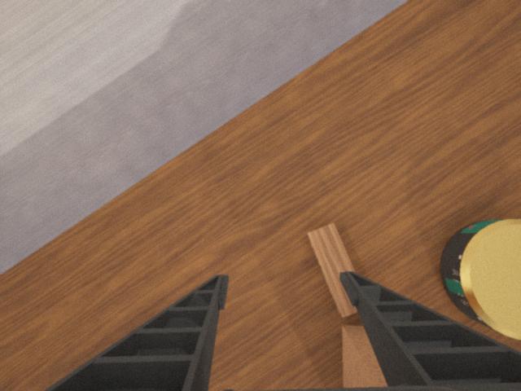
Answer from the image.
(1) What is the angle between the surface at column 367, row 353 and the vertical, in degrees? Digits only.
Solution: 0
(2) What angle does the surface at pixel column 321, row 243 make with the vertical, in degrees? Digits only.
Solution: 90
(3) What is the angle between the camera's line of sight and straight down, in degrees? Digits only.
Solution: 10
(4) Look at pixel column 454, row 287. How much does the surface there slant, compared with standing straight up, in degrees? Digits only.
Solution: 0
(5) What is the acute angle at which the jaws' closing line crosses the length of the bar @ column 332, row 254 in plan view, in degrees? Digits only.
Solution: 70
